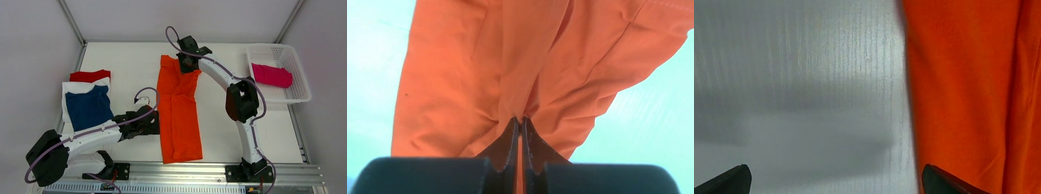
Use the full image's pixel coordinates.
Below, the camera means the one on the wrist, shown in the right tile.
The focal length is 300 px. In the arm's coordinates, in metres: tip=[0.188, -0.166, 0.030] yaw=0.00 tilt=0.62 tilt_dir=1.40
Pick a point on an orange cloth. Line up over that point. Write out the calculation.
Orange cloth: at (987, 65)
Spot straight below the gripper: (831, 156)
Error right in the image ≈ 0.087 m
Error up in the image ≈ 0.051 m
Image right, in the arm's axes = (cos(yaw), sin(yaw)) = (cos(0.00), sin(0.00)) = (1.000, 0.000)
Image up, in the arm's axes = (-sin(yaw), cos(yaw)) = (0.000, 1.000)
Move = error right * image right + error up * image up = 0.087 * (1.000, 0.000) + 0.051 * (0.000, 1.000) = (0.087, 0.051) m
New position = tip + move = (0.188, -0.166) + (0.087, 0.051) = (0.275, -0.115) m
Distance to move = sqrt(0.087^2 + 0.051^2) = 0.101 m
Lined up to begin with (within 0.02 m)? 0.101 >= 0.02, so no
